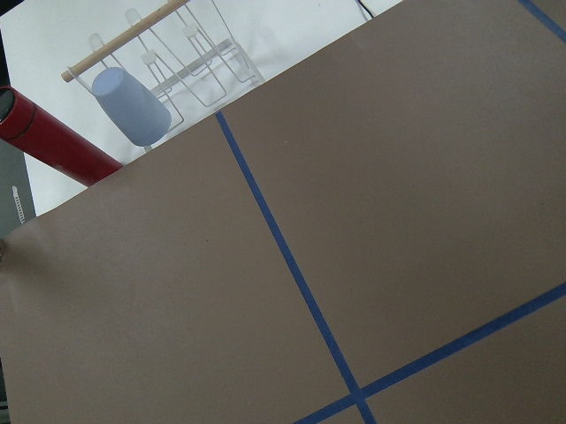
(1) Estimate the true distance between the spot at pixel (510, 241) and the spot at pixel (235, 137). Answer in millimeters. Tell me briefly.
Solution: Straight line: 353 millimeters.
(2) is the camera less than 1000 millimeters away from the spot at pixel (201, 285)
(Y/N)
Solution: Y
(3) The spot at pixel (261, 35) from the spot at pixel (315, 268), distance, in millimeters? Answer in a sentence.
Solution: I'd say 468 millimeters.
(4) Between the spot at pixel (384, 247) and the spot at pixel (261, 35), which is at greater depth? Answer in a sentence.
Solution: The spot at pixel (261, 35) lies farther out.
(5) 240 millimeters: is the spot at pixel (315, 268) farther than that from the camera? (Y/N)
Solution: Y
(6) What's the distance to the spot at pixel (235, 137) from the camera position, in millimeters? Answer in a sentence.
Solution: It's about 558 millimeters away.
(7) Depth estimate for the spot at pixel (485, 344), please. Answer in millimeters. Answer in a sentence.
Solution: It's 397 millimeters away.
(8) distance camera the spot at pixel (510, 241)
Answer in millimeters. Tell me briefly.
Solution: Approximately 420 millimeters.
